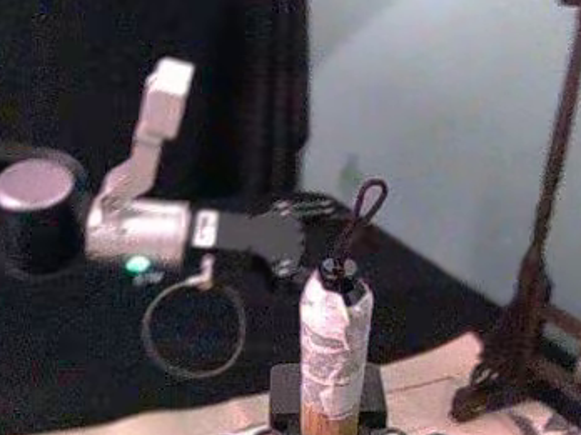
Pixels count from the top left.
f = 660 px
Query: What's the camera's distance to the spot at pixel 363,92, in centimetres? No need to be exact.
Result: 97 centimeters
Query: is the camera less than 60 centimeters away from the spot at pixel 139,60
Reply YES or NO.
Result: NO
Query: How far does the spot at pixel 503,52 lie from the point of view of this shot, in centimetres? No need to be exact.
Result: 70 centimeters
Query: I'd like the distance from the camera to the spot at pixel 486,60. (in centimetres) No need to be exact.
Result: 73 centimeters
Query: between the spot at pixel 353,359 and the spot at pixel 548,170 which is further from camera
Result: the spot at pixel 548,170
Query: Can you tell how far the spot at pixel 82,72 is from the camera, in centimetres? No need to be exact.
Result: 101 centimeters
